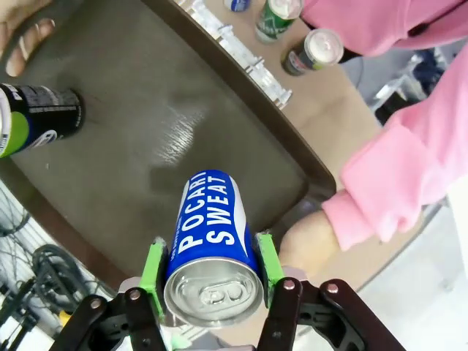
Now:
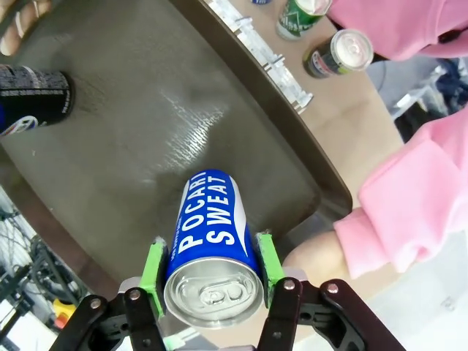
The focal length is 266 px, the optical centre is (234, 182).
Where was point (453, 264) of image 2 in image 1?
[447, 246]
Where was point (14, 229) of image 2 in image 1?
[15, 245]
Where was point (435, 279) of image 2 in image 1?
[430, 262]
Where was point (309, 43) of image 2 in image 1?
[286, 44]
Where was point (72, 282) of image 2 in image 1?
[76, 292]
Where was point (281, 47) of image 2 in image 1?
[261, 50]
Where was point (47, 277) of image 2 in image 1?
[52, 289]
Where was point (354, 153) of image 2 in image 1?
[335, 142]
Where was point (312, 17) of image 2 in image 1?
[287, 21]
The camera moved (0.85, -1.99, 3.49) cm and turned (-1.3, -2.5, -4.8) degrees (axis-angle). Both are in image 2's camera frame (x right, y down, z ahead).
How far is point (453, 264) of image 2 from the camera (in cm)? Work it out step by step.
In image 1: (447, 246)
Lens distortion: too large to triangulate
Depth ≈ 124.7 cm
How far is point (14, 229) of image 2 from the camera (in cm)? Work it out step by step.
In image 1: (15, 245)
Lens distortion: too large to triangulate
Depth ≈ 62.8 cm
